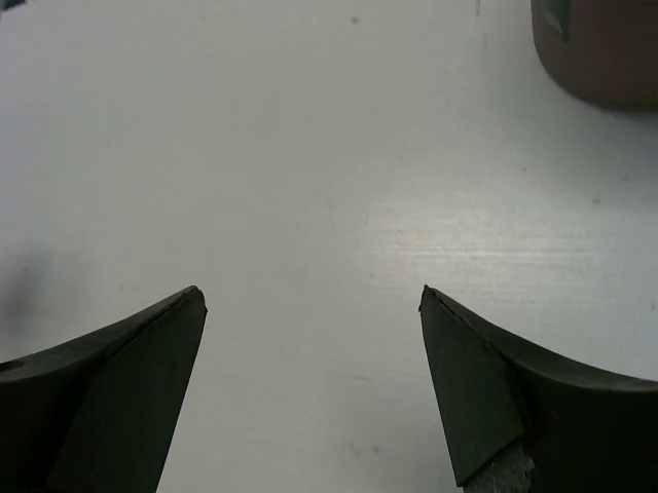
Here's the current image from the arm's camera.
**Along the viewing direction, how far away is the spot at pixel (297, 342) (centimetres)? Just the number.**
34.4

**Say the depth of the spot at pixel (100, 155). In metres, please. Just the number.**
0.517

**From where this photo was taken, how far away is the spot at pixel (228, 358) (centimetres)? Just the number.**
37.2

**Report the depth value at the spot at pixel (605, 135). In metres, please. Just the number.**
0.271

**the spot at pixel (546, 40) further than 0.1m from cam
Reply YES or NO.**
YES

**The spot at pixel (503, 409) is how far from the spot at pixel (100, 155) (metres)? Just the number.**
0.570

